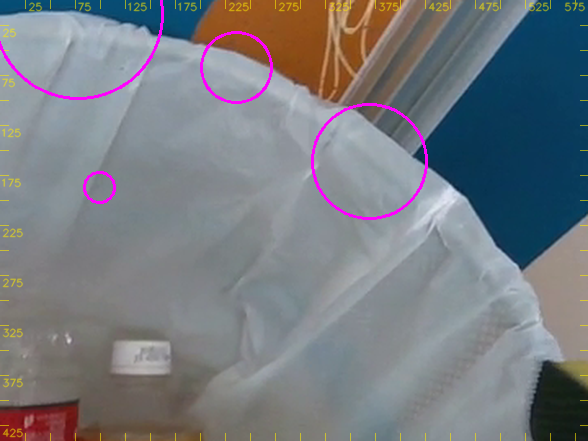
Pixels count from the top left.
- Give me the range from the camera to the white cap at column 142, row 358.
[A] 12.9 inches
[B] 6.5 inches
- A
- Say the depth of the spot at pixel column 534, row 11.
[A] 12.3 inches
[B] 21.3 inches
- A
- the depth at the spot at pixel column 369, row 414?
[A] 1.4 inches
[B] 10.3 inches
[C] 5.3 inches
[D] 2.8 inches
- B
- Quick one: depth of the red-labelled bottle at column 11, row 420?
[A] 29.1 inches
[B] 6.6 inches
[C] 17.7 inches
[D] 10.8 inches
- D
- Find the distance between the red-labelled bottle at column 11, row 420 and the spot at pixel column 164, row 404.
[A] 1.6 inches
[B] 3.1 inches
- B
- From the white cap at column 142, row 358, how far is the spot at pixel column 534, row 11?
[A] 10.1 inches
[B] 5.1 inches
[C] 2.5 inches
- A
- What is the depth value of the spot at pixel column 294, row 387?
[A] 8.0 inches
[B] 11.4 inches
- B
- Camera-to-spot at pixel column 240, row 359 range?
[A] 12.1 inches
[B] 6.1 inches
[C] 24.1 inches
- A
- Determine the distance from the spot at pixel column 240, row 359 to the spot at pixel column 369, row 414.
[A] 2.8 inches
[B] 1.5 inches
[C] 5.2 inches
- A
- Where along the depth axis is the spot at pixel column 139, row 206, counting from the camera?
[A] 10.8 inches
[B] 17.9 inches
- A
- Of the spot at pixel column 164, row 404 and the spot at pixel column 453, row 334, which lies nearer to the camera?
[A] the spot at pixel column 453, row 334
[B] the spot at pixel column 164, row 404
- A
